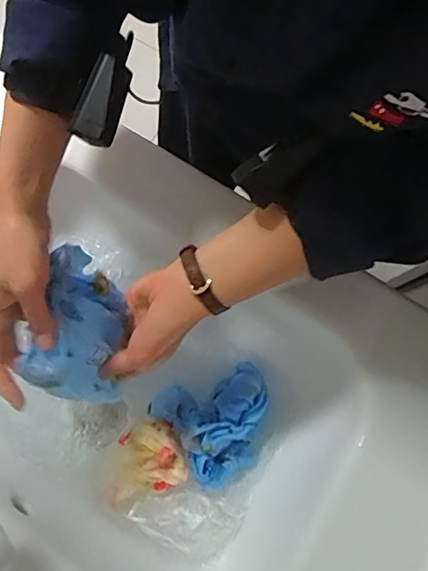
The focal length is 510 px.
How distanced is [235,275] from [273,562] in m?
0.287

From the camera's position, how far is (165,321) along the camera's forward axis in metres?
0.464

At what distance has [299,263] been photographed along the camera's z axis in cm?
39.8

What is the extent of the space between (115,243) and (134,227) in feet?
0.095

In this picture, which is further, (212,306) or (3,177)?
(212,306)

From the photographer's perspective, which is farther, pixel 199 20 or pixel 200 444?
pixel 200 444

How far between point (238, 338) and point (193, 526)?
0.194 meters

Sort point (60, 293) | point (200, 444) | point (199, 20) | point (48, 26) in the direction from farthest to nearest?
point (200, 444) → point (60, 293) → point (48, 26) → point (199, 20)

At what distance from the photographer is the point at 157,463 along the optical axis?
0.551 metres

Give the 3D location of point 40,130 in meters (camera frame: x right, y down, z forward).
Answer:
(-0.141, -0.126, 0.388)

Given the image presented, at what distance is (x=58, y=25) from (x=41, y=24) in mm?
13

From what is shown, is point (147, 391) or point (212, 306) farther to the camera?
point (147, 391)

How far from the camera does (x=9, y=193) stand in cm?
38.3

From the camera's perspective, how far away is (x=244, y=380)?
0.568 metres

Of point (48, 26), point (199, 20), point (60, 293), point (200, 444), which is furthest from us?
point (200, 444)

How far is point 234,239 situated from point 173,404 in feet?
0.756

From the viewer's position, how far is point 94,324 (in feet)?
1.525

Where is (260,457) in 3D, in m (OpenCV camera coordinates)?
(0.047, 0.180, 0.581)

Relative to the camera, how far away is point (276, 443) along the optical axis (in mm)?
578

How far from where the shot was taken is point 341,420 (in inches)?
21.07

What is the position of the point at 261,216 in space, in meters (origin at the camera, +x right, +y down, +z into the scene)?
(0.038, -0.057, 0.410)

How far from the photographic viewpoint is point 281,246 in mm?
399

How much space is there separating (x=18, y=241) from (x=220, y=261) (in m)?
0.165
